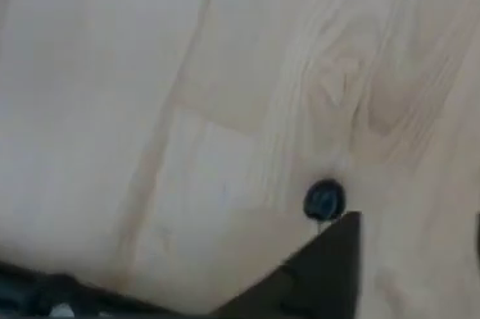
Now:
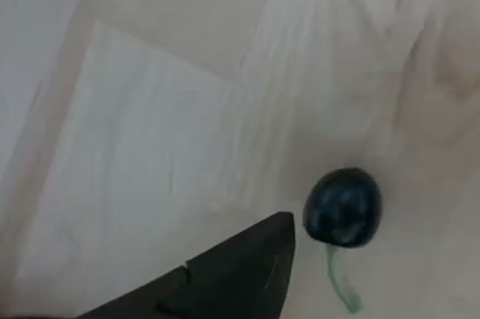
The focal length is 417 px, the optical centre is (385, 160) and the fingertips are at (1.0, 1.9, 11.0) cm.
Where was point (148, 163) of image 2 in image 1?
[210, 186]
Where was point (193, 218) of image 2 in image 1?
[237, 214]
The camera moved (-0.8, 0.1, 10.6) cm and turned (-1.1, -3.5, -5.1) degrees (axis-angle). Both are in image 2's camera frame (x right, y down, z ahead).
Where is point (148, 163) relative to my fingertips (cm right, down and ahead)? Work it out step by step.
Match in image 1: (210, 186)
Lens distortion: small
Without the rotation = (210, 186) rotated by (1.1, 3.5, 5.1) degrees = (238, 163)
Parallax in x = 238 − 148 = 90 px
Pixels from centre = 238 − 385 = -147 px
Depth = (focal length × move right − pixels from centre × move ahead) ÷ parallax = (417 × (-0.8) − (-147) × 10.6) ÷ 90 = (-333.6 − (-1558.2)) ÷ 90 = 1224.6 ÷ 90 = 13.6 cm
Right of the camera = (x − centre x) × depth ÷ focal length = (148 − 385) × 13.6 ÷ 417 = -7.7 cm
Down from the camera = (y − centre y) × depth ÷ focal length = (163 − 160) × 13.6 ÷ 417 = 0.1 cm
From the fingertips = (right, down, depth) − fingertips = (-7.7, 0.1, 13.6) − (1.0, 1.9, 11.0) = (-8.7, -1.8, 2.6) cm
Between the fingers? no
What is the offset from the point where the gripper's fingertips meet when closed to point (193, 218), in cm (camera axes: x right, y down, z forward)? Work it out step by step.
Match in image 1: (237, 214)
Lens distortion: small
Without the rotation = (237, 214) rotated by (1.1, 3.5, 5.1) degrees = (262, 193)
Parallax in x = 262 − 193 = 69 px
Pixels from centre = 262 − 385 = -123 px
Depth = (focal length × move right − pixels from centre × move ahead) ÷ parallax = (417 × (-0.8) − (-123) × 10.6) ÷ 69 = (-333.6 − (-1303.8)) ÷ 69 = 970.2 ÷ 69 = 14.1 cm
Right of the camera = (x − centre x) × depth ÷ focal length = (193 − 385) × 14.1 ÷ 417 = -6.5 cm
Down from the camera = (y − centre y) × depth ÷ focal length = (218 − 160) × 14.1 ÷ 417 = 2.0 cm
From the fingertips = (right, down, depth) − fingertips = (-6.5, 2.0, 14.1) − (1.0, 1.9, 11.0) = (-7.5, 0.1, 3.1) cm
Between the fingers? no
